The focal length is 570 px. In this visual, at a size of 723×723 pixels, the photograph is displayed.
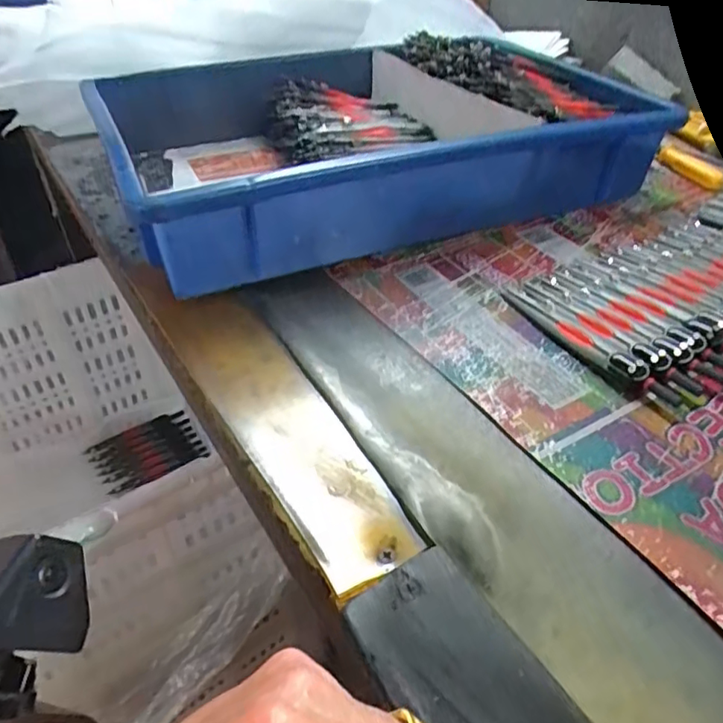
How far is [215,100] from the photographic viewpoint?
0.496 meters

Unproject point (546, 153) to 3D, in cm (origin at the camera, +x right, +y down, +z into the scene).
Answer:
(13.6, -15.2, 42.1)

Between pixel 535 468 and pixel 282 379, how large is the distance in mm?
145

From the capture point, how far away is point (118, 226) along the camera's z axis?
46.5cm

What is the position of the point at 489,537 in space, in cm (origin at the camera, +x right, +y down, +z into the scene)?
(5.4, 7.4, 24.1)

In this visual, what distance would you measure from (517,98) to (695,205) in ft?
0.573

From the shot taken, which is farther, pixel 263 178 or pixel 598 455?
pixel 263 178

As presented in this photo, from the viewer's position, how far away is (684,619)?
218 mm

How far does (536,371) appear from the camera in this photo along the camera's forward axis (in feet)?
1.063

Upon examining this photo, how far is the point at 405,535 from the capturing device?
245 millimetres

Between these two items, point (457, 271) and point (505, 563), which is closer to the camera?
point (505, 563)

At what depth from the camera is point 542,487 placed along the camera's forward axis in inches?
10.46

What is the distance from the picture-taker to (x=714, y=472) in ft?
0.891

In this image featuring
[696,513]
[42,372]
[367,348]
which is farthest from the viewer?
[42,372]

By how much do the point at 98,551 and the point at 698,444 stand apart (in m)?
0.384

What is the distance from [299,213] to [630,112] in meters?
0.273

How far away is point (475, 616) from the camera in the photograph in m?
0.209

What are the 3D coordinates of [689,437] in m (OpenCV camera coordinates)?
(0.165, 0.038, 0.289)

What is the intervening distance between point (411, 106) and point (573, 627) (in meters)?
0.470

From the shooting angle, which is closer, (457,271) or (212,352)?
(212,352)

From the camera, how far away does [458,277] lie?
399 mm

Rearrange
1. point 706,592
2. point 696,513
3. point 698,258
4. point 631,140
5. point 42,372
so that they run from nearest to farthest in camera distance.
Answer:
point 706,592
point 696,513
point 698,258
point 631,140
point 42,372

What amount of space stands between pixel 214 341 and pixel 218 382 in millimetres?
34
